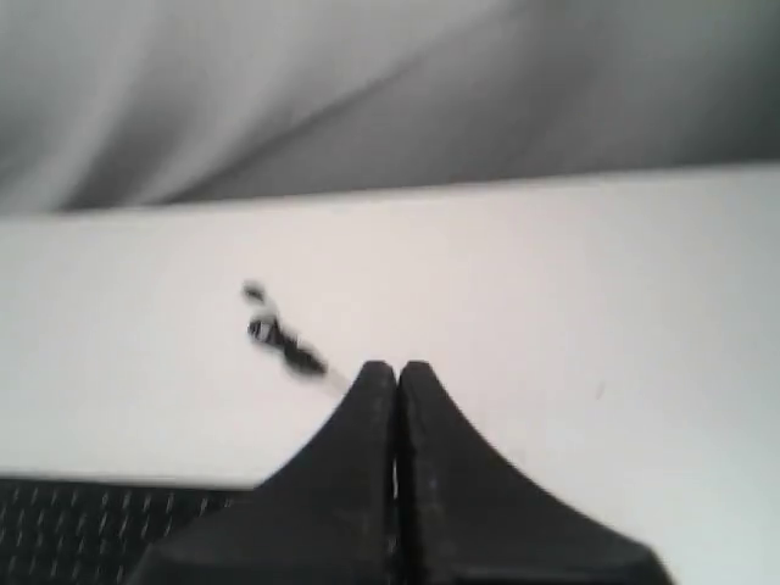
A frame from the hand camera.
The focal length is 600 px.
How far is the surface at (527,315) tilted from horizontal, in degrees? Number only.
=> 0
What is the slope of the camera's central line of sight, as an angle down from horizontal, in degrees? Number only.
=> 42
